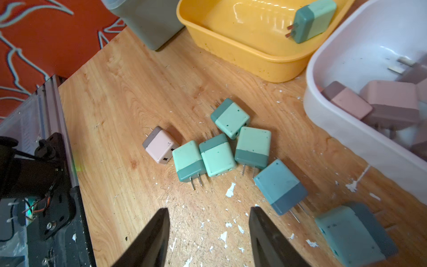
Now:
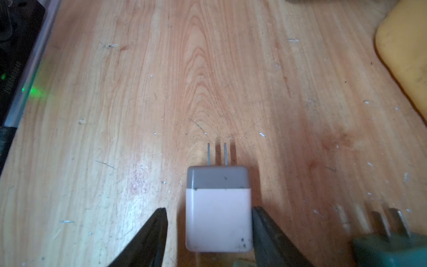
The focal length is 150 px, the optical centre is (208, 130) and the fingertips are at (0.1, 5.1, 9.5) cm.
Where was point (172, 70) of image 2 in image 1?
[126, 115]
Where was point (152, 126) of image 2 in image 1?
[129, 141]
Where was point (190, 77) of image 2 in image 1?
[134, 112]
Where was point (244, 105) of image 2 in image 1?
[159, 106]
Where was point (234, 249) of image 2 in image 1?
[166, 148]
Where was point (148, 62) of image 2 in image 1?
[115, 120]
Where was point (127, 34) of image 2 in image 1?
[101, 116]
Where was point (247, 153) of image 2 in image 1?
[168, 122]
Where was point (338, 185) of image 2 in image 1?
[204, 107]
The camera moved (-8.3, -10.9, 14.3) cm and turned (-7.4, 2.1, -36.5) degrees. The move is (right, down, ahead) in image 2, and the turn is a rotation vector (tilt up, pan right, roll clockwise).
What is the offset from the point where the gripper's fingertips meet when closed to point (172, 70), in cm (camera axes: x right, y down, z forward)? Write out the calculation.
Match in image 1: (126, 115)
Lens distortion: small, but non-square pixels can throw off triangulation
Depth ~ 15.3 cm
Right of the camera ~ -3.7 cm
Down from the camera ~ -5.7 cm
From the fingertips = (right, down, depth) - fingertips = (-3.7, -5.7, 15.3) - (0.1, 5.1, 9.5) = (-3.8, -10.8, 5.8) cm
Would the fingertips close on that exact spot? no
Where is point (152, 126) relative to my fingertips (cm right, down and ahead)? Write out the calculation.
Match in image 1: (129, 141)
Lens distortion: small
With the camera's turn undone = (129, 141) rotated by (7.4, -2.1, 36.5) degrees = (136, 70)
Shift in y = 70 - 126 = -56 px
Pixels from centre = 70 - 130 = -60 px
Depth = (focal length * move down - pixels from centre * move ahead) / shift = (150 * (-10.9) - (-60) * 14.3) / (-56) = (-1635 - (-858)) / (-56) = -777 / (-56) = 13.9 cm
Right of the camera = (x - centre x) * depth / focal length = (152 - 208) * 13.9 / 150 = -5.2 cm
Down from the camera = (y - centre y) * depth / focal length = (126 - 130) * 13.9 / 150 = -0.4 cm
From the fingertips = (right, down, depth) - fingertips = (-5.2, -0.4, 13.9) - (0.1, 5.1, 9.5) = (-5.3, -5.5, 4.4) cm
Would the fingertips close on that exact spot? no
